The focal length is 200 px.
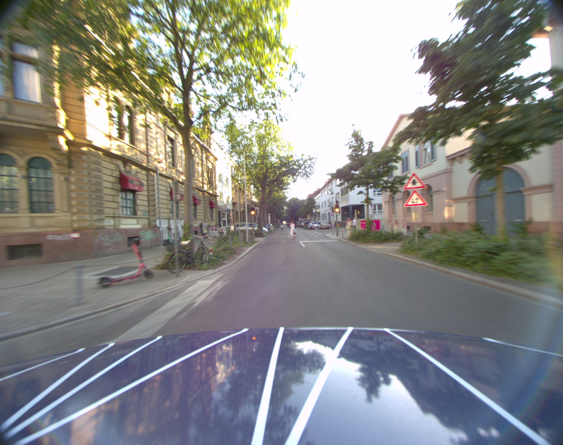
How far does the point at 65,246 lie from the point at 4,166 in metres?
3.51

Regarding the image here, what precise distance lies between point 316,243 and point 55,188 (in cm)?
1428

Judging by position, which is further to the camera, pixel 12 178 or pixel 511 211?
pixel 511 211

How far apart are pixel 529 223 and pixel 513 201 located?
1.49m

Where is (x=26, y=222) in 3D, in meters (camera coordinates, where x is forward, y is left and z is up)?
(7.86, 9.82, 0.01)

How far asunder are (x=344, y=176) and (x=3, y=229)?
53.8 ft

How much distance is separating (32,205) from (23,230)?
965 mm

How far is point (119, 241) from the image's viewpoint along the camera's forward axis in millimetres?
10220

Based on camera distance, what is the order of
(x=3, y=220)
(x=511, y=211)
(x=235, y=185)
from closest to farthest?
(x=3, y=220) < (x=511, y=211) < (x=235, y=185)

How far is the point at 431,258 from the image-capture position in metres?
7.18

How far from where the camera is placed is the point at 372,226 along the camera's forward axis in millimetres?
16180

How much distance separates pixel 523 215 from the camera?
10226mm

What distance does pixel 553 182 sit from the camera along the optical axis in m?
8.65

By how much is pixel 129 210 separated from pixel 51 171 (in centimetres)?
361

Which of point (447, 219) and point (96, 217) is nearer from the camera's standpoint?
point (96, 217)

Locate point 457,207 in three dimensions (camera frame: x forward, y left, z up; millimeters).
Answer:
(13779, -11988, 989)

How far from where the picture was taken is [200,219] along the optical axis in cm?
2096

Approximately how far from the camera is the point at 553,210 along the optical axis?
8640mm

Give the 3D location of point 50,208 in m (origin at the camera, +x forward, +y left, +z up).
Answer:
(8.34, 9.44, 0.56)

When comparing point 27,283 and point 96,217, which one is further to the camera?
point 96,217

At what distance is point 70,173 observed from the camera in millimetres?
8508

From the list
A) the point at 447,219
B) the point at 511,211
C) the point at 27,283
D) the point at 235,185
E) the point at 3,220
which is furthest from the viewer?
the point at 235,185

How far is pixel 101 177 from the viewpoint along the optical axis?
31.6ft
